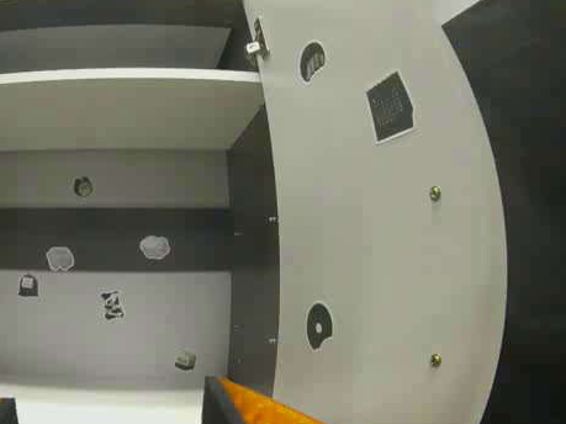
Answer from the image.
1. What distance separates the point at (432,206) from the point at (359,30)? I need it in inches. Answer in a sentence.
I get 6.6 inches.
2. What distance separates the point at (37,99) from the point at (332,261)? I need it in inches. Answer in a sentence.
I get 16.2 inches.
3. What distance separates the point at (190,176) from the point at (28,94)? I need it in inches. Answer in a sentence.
I get 16.9 inches.
